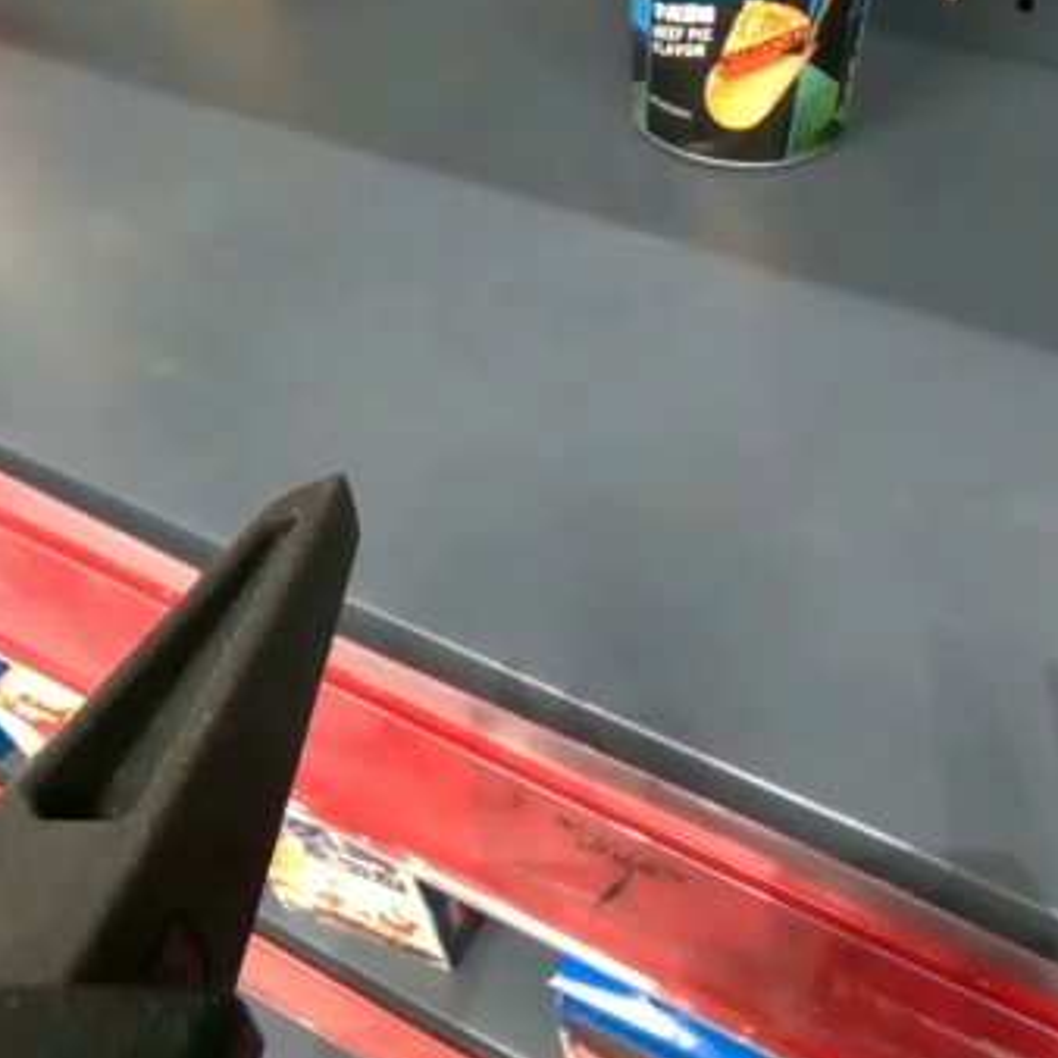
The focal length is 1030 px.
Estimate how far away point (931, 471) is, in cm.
21.3
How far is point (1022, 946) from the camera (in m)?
0.16
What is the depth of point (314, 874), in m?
0.48
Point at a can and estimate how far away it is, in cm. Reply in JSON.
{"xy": [740, 42], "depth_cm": 26.6}
